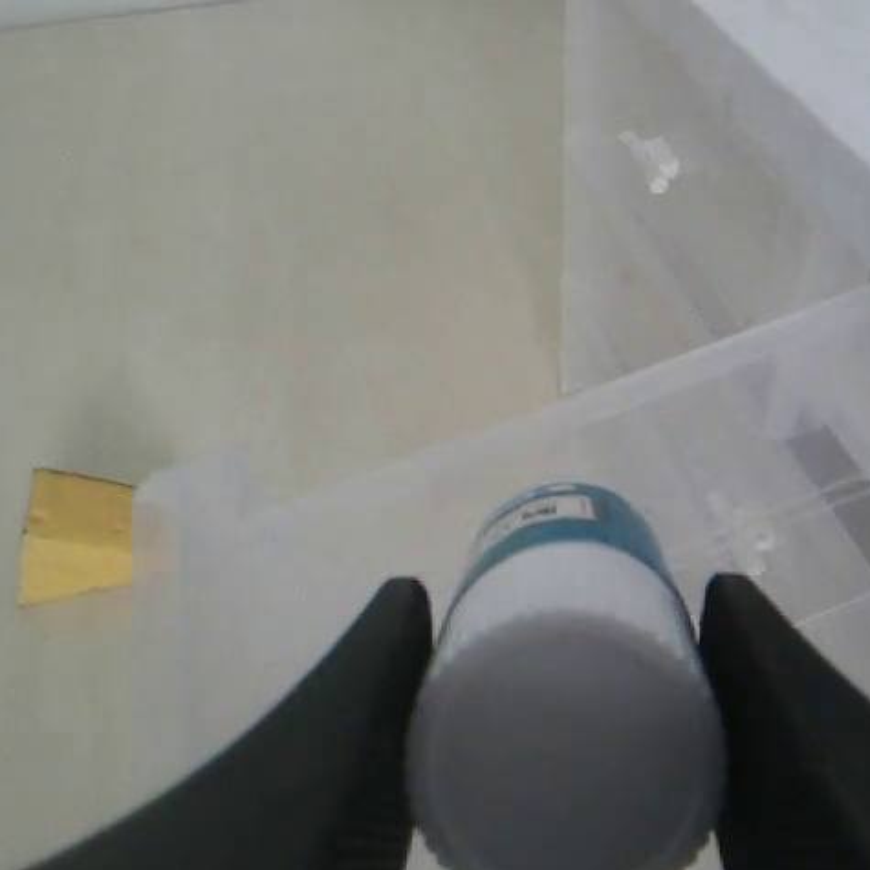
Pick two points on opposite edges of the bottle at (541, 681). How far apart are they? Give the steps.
Real size ≈ 2.9 cm
Opposite edges: (424, 681), (707, 681)
Apparent size = 707 − 424 = 283 px
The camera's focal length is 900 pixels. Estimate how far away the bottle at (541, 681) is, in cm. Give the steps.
Depth = focal length × real size ÷ apparent size = 900 × 2.9 ÷ 283 = 9.2 cm
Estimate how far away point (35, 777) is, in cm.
32.4
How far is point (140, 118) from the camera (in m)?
0.675
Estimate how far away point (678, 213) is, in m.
0.280
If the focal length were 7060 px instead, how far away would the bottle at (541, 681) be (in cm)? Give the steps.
Depth = focal length × real size ÷ apparent size = 7060 × 2.9 ÷ 283 = 72.3 cm
